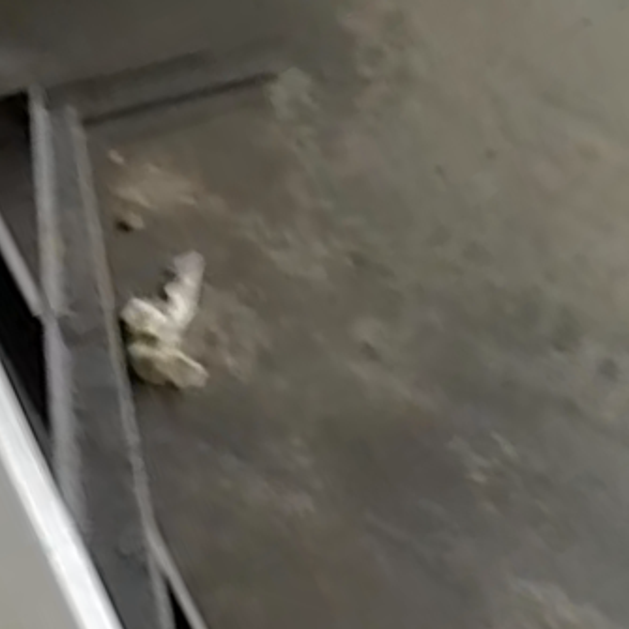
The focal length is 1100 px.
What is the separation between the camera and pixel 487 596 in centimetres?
123.5

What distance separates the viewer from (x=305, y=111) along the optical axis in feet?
4.539

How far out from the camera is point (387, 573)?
1.233m

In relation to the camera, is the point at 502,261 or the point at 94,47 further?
the point at 94,47

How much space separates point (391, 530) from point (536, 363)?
0.854ft

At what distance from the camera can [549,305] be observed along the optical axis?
1.338m

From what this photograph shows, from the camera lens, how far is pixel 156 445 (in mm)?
1268

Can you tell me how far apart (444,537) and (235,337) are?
0.336m

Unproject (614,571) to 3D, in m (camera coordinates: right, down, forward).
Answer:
(0.341, 0.292, 1.257)

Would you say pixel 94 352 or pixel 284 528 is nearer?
pixel 94 352

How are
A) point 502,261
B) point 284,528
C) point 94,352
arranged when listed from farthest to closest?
point 502,261 → point 284,528 → point 94,352

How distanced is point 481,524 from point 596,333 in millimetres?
273

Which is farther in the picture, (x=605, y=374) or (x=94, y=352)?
(x=605, y=374)

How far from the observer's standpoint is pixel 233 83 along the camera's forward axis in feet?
4.563

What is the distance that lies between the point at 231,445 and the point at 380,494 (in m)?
0.180

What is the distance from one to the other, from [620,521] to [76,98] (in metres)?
0.826

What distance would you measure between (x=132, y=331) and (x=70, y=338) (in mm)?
501

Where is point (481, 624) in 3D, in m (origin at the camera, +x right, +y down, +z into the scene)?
(0.185, 0.344, 1.226)

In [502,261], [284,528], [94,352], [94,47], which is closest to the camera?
[94,352]

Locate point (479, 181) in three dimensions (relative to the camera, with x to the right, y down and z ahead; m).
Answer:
(0.207, -0.167, 1.380)

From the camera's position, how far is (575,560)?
1257 millimetres

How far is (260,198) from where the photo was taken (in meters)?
1.393

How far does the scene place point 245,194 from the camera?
4.564 ft
